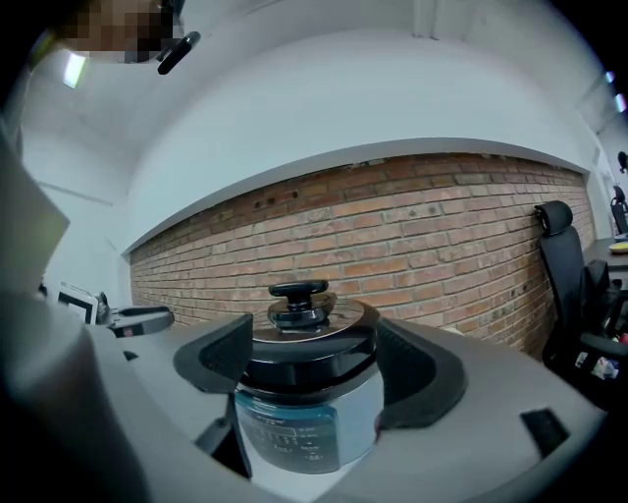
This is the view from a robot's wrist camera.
Operator: how far away is the spot at pixel (336, 259) from the spot at pixel (235, 167)
A. 5.3 in
B. 22.3 in
C. 10.9 in
Robot: B.
Operator: Estimate the distance from the camera to the spot at pixel (343, 217).
A. 37.0 in
B. 7.4 in
C. 12.6 in
D. 21.6 in
Robot: D.
Operator: I want to know how far the spot at pixel (336, 259) is from the camera.
A. 21.0 in
B. 10.3 in
Robot: A.
Operator: The spot at pixel (281, 327): more than 3 in from the lens or not?
A. Yes
B. No
Robot: A.
Operator: Estimate how far from the lens the spot at pixel (315, 189) is.
A. 23.3 in
B. 11.1 in
C. 5.3 in
Robot: A.
Operator: Now find how far the spot at pixel (281, 218) is from the spot at pixel (315, 189).
A. 2.1 in
B. 4.0 in
C. 7.5 in
D. 1.1 in
Robot: C.
Operator: Tell me the distance between the spot at pixel (281, 327) and the spot at pixel (343, 217).
A. 30.9 in
B. 18.6 in
Robot: B.
Operator: From where this photo was taken, how far away is the spot at pixel (235, 167)?
A. 14.1 in
B. 21.5 in
Robot: B.
